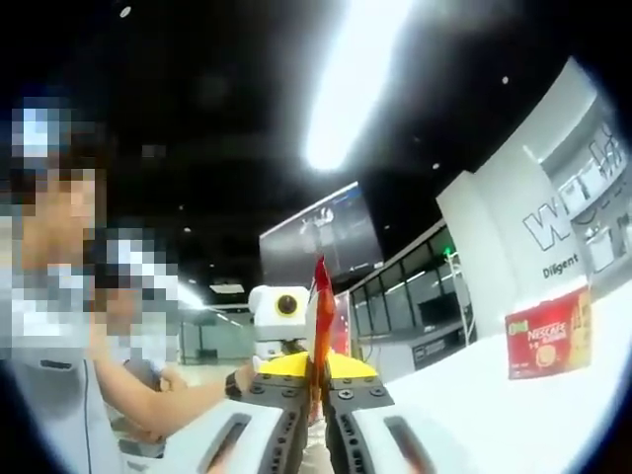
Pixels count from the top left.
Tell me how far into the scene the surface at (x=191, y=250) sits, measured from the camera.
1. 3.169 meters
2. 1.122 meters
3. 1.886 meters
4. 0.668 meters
1.
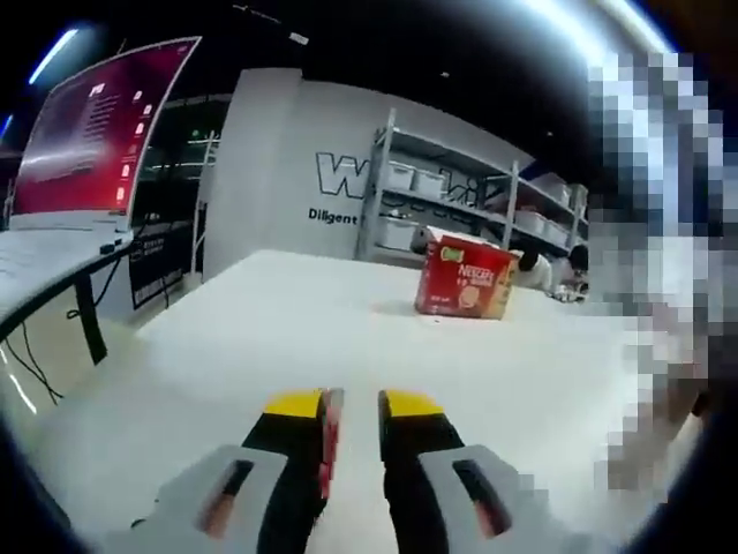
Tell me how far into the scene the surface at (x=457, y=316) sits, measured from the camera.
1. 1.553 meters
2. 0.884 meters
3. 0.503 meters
3.
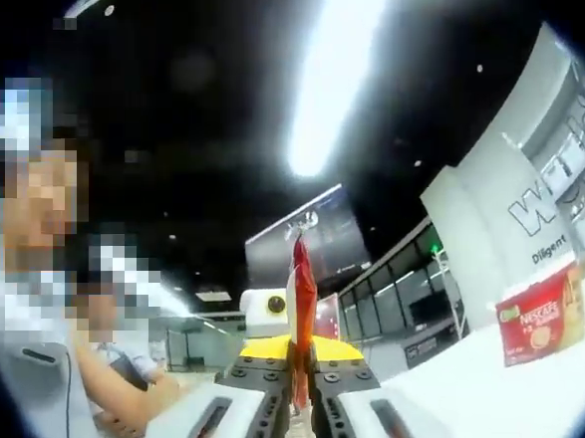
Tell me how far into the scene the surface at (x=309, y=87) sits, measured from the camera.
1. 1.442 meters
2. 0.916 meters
1.
